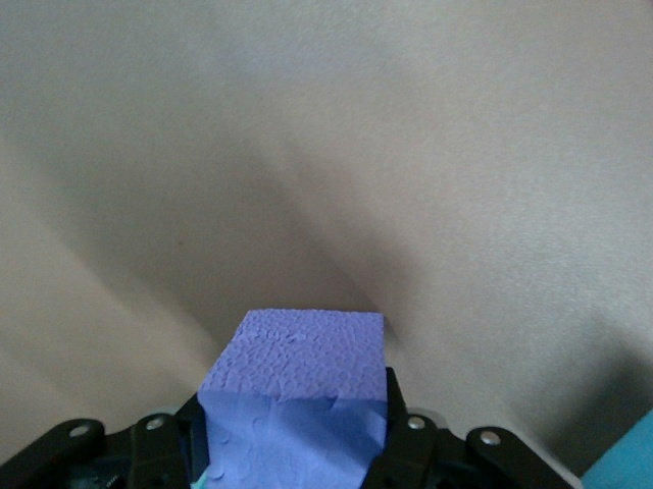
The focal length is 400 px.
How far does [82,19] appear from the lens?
157 mm

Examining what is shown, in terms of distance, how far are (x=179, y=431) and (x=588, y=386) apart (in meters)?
0.159

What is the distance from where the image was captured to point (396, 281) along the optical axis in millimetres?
165

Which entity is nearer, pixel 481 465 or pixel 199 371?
pixel 481 465

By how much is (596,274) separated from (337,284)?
10.1cm

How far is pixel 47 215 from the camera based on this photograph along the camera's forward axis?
0.603 ft

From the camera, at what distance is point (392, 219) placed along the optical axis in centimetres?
15.8

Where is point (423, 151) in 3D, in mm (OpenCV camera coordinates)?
(36, -37, 149)

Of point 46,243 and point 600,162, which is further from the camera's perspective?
point 46,243

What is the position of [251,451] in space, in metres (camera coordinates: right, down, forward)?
(-0.024, 0.062, 0.119)

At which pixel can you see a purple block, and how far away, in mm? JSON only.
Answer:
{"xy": [295, 391], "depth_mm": 115}

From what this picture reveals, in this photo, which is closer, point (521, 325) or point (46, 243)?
point (521, 325)

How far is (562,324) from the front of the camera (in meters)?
0.158

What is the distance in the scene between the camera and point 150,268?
182mm

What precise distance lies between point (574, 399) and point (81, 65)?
24.9 cm

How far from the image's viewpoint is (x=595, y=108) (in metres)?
0.136

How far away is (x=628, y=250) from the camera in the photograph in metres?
0.147

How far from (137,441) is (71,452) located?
0.58 inches
